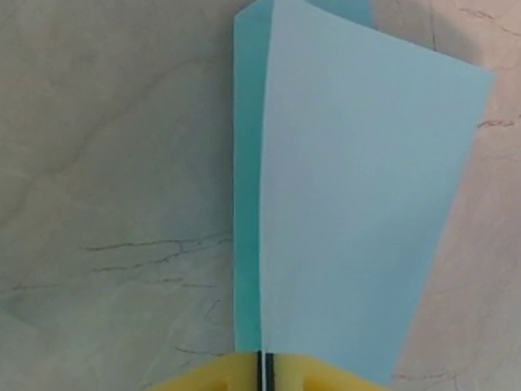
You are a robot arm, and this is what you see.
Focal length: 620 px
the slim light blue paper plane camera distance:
12.3cm.
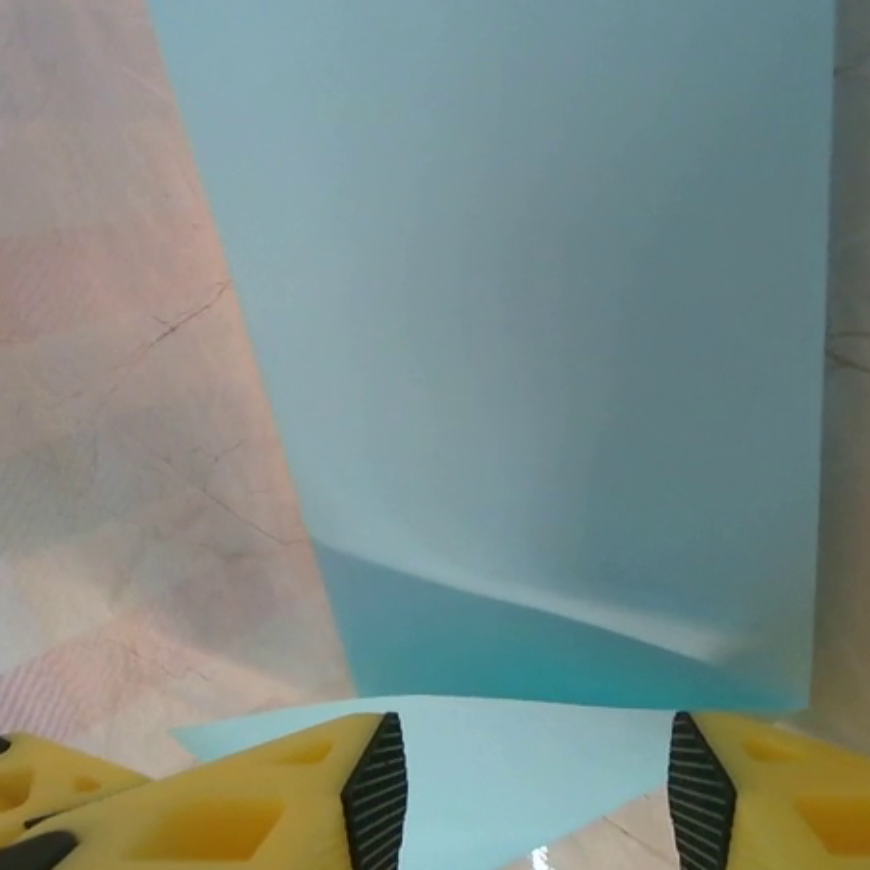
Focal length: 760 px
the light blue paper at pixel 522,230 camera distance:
9.3cm.
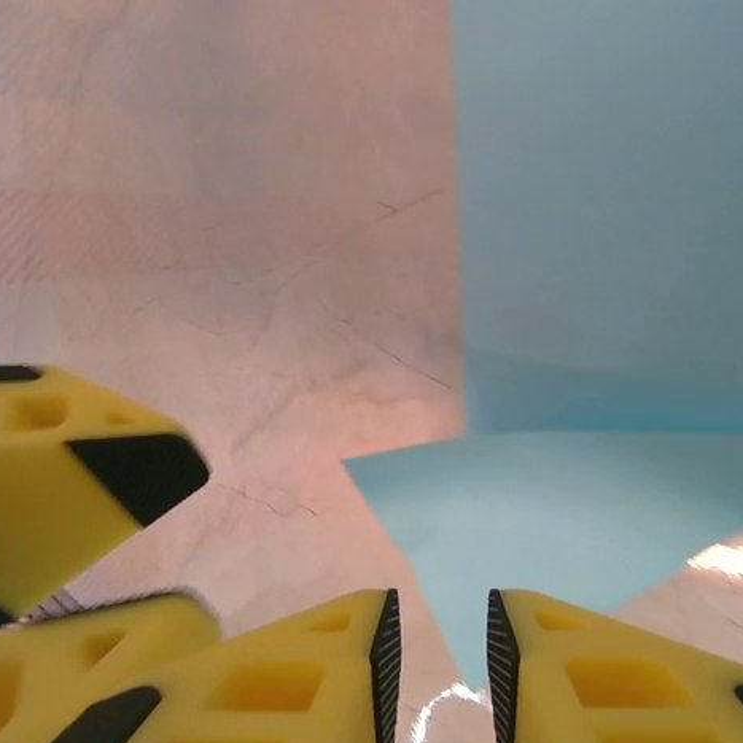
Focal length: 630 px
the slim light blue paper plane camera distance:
11.5cm.
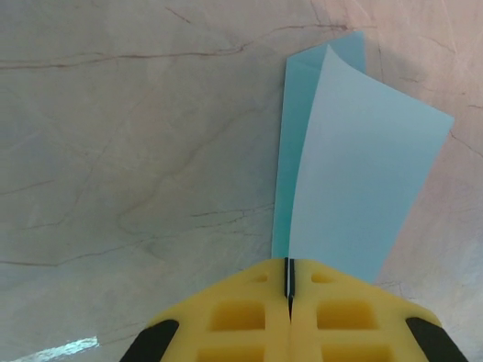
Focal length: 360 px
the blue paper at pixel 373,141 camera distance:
13.4cm.
